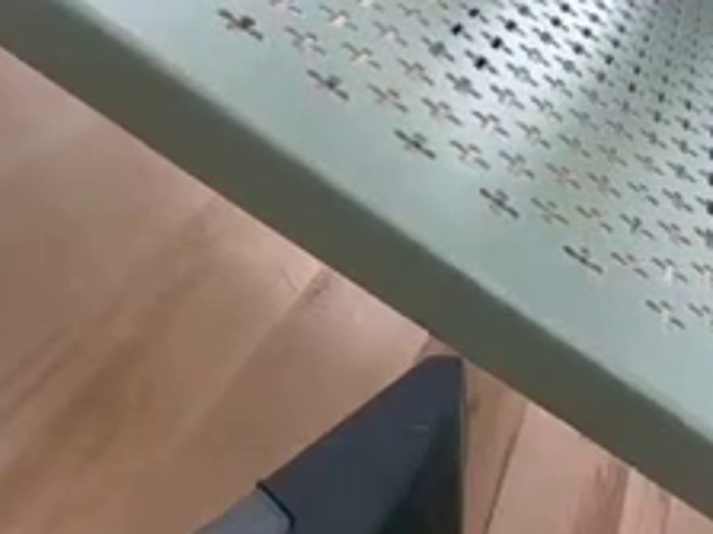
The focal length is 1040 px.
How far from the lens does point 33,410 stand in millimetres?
283

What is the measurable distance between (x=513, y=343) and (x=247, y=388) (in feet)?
0.589

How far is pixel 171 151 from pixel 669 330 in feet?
0.269

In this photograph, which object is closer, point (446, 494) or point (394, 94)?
point (446, 494)

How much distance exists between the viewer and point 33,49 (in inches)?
5.95

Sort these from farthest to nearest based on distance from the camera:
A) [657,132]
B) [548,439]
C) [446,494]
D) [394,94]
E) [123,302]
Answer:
1. [548,439]
2. [123,302]
3. [657,132]
4. [394,94]
5. [446,494]

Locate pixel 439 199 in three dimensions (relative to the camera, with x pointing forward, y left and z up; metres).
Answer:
(0.156, -0.013, 0.010)

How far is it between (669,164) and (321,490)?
16.0 centimetres

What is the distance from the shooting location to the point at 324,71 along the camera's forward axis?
0.543 feet

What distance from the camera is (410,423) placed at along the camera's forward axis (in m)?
0.088

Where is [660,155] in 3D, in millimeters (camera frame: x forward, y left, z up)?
(214, -65, 24)

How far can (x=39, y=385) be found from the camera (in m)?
0.290

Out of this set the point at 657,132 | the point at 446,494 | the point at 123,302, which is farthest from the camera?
the point at 123,302

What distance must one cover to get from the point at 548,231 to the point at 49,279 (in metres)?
0.194

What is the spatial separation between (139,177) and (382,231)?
23.7 centimetres

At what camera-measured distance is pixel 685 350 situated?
0.532ft

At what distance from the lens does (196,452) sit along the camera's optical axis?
296mm

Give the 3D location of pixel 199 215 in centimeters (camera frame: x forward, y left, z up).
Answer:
(37.2, 5.2, 1.8)

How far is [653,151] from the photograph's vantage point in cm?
21.4

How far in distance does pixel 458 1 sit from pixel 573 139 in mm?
42

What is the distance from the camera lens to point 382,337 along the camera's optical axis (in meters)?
0.369

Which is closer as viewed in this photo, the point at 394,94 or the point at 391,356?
the point at 394,94
